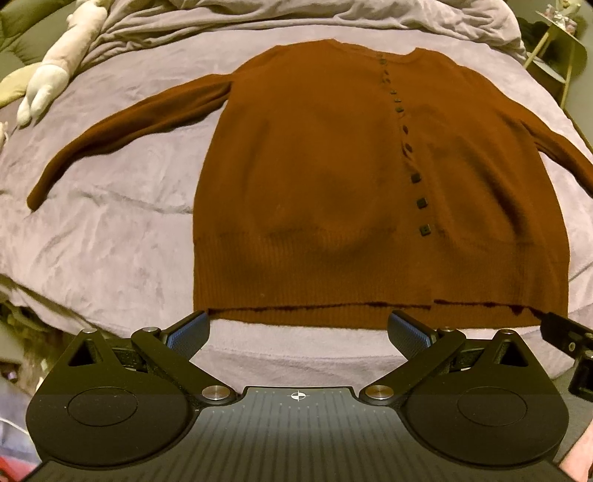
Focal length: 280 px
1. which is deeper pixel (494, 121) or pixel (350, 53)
Pixel (350, 53)
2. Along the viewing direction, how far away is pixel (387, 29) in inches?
20.3 inches
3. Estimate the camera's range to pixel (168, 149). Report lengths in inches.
12.4 inches
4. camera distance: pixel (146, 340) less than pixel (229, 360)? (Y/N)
Y
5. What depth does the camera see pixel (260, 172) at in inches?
10.5 inches
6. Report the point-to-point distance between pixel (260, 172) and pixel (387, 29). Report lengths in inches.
23.4 inches
